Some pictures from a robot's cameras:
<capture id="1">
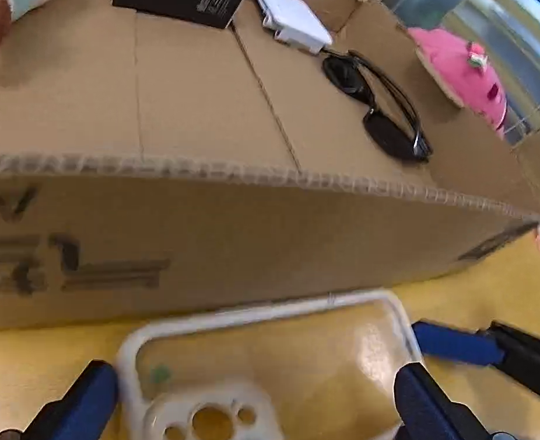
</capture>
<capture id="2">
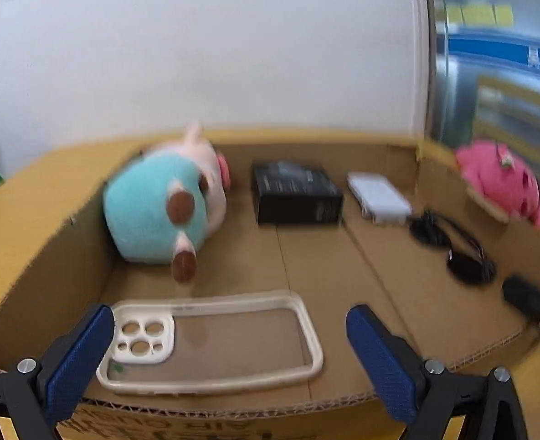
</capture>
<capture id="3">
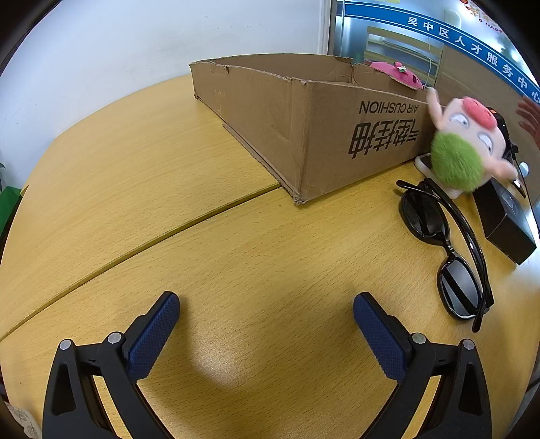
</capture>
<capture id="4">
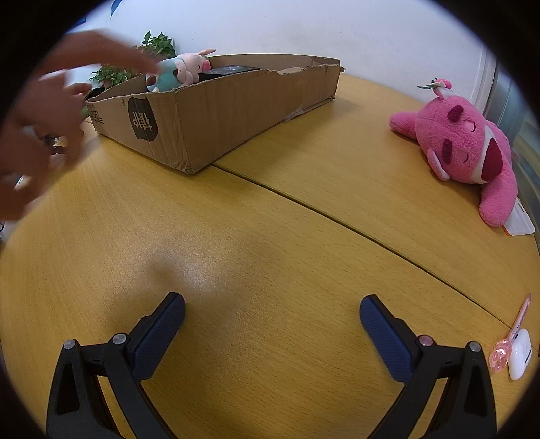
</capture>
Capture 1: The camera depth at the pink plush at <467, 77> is 0.421 m.
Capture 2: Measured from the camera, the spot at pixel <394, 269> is 0.261 m away.
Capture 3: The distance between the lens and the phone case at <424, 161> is 0.187 m.
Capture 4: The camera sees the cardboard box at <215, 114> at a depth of 0.152 m.
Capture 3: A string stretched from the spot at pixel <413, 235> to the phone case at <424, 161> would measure 0.122 m.
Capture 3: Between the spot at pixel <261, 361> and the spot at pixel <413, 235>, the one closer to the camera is the spot at pixel <261, 361>.
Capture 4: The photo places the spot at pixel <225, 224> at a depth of 0.147 m.
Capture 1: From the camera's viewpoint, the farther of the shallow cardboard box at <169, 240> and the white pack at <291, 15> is the white pack.
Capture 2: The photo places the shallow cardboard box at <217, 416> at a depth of 0.082 m.
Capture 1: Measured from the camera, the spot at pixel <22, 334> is 0.093 m away.
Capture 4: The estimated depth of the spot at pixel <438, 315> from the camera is 0.101 m.
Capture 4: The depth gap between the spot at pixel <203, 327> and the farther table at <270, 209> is 0.051 m.
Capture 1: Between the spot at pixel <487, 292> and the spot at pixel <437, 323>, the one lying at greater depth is the spot at pixel <487, 292>.
